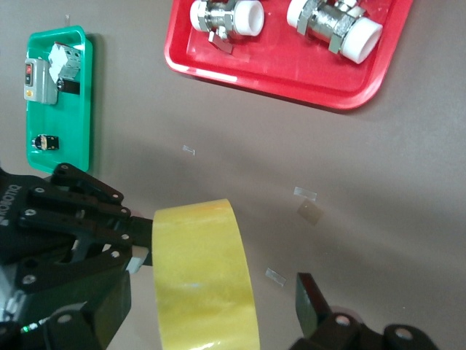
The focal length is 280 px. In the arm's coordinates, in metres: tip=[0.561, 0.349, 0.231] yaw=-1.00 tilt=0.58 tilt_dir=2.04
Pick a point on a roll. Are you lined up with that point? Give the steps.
Roll: at (207, 281)
Spot straight below the gripper: (216, 278)
Gap right in the image ≈ -0.003 m
Gap up in the image ≈ -0.001 m
Image right, in the arm's axes = (cos(yaw), sin(yaw)) = (cos(-1.00), sin(-1.00)) = (0.540, -0.841)
Image up, in the arm's axes = (-sin(yaw), cos(yaw)) = (0.841, 0.540)
Move = gap right * image right + gap up * image up = -0.003 * (0.540, -0.841) + (-0.001) * (0.841, 0.540) = (-0.002, 0.002) m
Target = tip + move = (0.561, 0.349) + (-0.002, 0.002) = (0.559, 0.351) m
Distance to move = sqrt((-0.002)^2 + 0.002^2) = 0.003 m
Lined up (within 0.02 m)? 0.003 < 0.02, so yes
